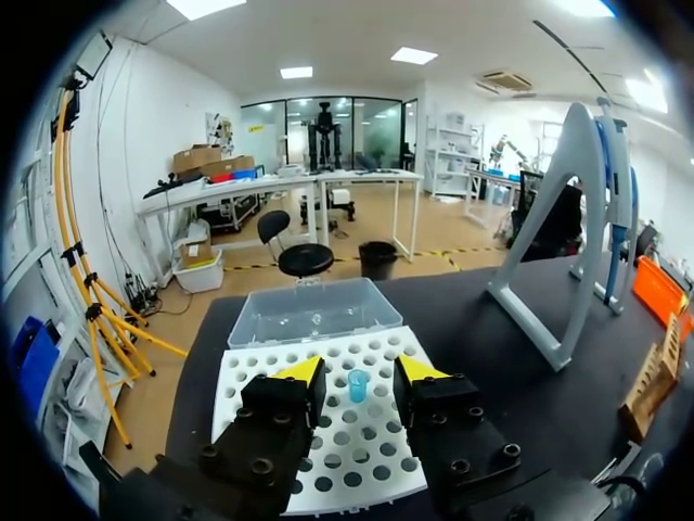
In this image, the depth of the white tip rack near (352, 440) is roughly 9 cm.
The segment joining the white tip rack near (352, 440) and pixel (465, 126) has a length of 528 cm.
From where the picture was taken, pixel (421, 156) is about 428 cm away.
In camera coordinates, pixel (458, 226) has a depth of 283 cm.
